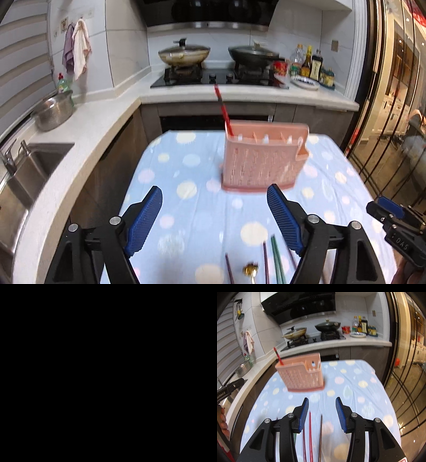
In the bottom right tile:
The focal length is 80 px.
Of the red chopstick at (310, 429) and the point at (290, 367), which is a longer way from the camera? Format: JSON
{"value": "point at (290, 367)"}
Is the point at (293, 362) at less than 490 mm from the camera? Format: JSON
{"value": true}
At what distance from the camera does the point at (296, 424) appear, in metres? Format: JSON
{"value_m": 0.067}
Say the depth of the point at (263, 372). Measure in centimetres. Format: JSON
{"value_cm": 58.3}
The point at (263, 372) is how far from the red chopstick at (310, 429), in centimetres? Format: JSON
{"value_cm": 64.3}
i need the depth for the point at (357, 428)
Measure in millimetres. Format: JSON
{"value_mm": 57}
